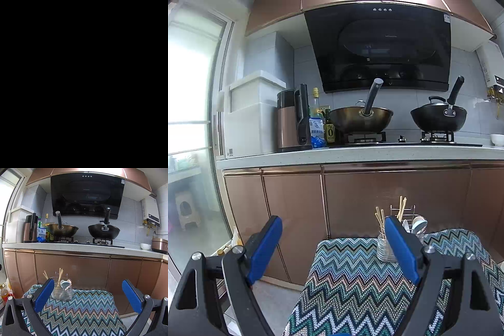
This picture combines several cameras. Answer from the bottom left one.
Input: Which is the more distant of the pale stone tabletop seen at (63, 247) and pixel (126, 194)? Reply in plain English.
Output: Between the pale stone tabletop seen at (63, 247) and pixel (126, 194), the greater distance from the camera belongs to pixel (126, 194).
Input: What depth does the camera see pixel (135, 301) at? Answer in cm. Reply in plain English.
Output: Looking through the camera, pixel (135, 301) is about 6.5 cm away.
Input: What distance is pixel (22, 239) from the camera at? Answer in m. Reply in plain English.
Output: The distance between the lens and pixel (22, 239) is 0.599 m.
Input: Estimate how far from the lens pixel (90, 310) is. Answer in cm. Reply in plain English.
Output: Pixel (90, 310) appears at a camera distance of 35.3 cm.
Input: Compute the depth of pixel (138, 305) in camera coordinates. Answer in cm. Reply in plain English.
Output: Measured from the camera, pixel (138, 305) is 5.7 cm away.
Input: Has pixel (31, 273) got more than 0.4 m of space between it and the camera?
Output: Yep.
